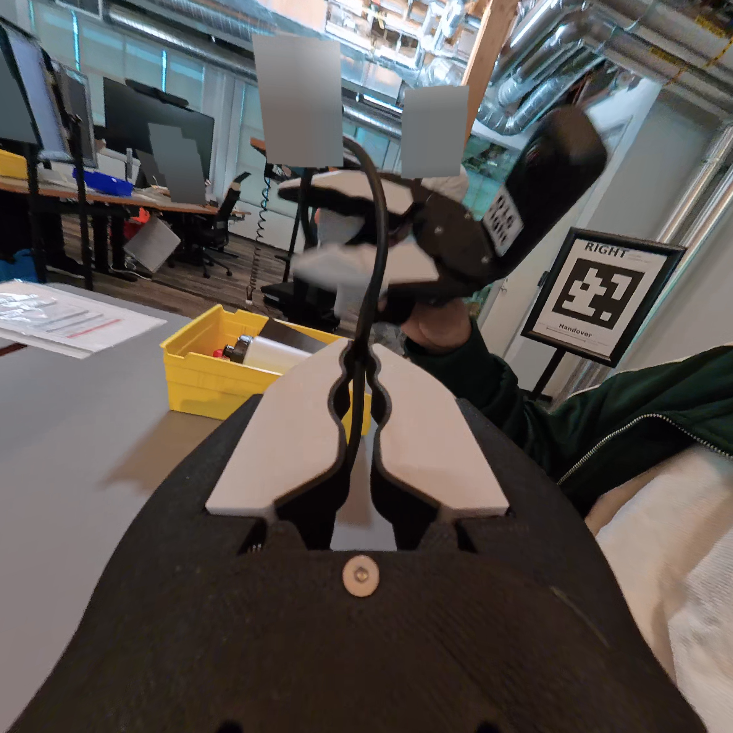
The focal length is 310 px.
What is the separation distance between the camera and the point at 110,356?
1.644 feet

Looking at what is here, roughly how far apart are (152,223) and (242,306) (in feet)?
3.36

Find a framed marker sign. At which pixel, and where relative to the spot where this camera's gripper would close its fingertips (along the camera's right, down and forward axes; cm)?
(599, 293), offset (61.7, -18.3, 67.0)

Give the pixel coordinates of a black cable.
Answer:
(384,238)

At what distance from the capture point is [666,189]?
7.874ft

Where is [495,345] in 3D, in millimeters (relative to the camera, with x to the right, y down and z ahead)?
(1521, -250, 3630)

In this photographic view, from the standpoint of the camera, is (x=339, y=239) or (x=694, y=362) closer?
(x=339, y=239)

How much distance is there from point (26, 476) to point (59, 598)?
0.14m

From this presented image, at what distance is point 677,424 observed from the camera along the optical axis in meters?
0.28

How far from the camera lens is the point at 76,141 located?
1.16m

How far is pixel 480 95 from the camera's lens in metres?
2.37

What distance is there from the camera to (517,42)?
84.24 inches

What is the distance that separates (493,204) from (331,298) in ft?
7.13

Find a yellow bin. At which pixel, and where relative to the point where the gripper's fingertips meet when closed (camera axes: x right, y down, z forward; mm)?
(198, 380), offset (-221, 29, 263)

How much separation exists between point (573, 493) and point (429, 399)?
34.5 cm

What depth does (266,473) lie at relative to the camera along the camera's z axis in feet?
0.23

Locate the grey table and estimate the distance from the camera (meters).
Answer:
(59, 436), 0.344 meters

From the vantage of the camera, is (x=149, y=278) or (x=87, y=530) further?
(x=149, y=278)

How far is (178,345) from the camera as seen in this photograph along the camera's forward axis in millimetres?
426

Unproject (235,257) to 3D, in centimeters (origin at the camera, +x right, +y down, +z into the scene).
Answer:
(-212.1, -176.8, 498.9)

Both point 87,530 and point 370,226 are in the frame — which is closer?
point 370,226
